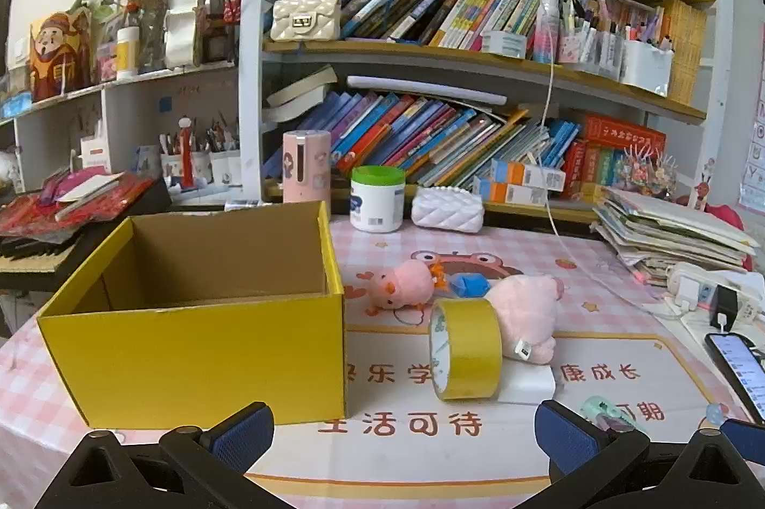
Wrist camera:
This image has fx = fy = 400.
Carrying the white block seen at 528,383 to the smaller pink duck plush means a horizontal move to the left in the frame.
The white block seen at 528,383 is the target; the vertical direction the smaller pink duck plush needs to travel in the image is down.
